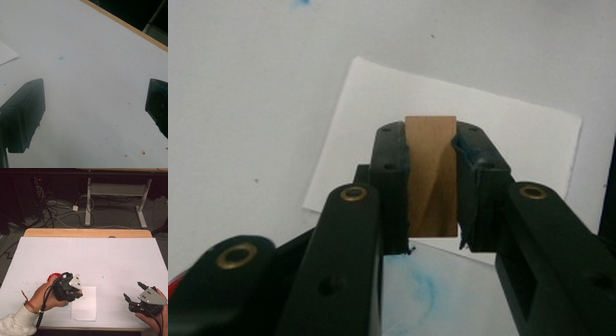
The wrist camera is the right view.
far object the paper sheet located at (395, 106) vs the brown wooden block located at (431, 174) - The paper sheet
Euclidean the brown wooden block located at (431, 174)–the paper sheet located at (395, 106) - 10.9 centimetres
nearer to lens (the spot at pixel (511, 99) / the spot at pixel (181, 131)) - The spot at pixel (511, 99)
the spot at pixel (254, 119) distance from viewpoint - 21.1 centimetres
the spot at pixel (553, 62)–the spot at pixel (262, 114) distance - 19.5 centimetres
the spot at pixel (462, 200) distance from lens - 9.3 centimetres
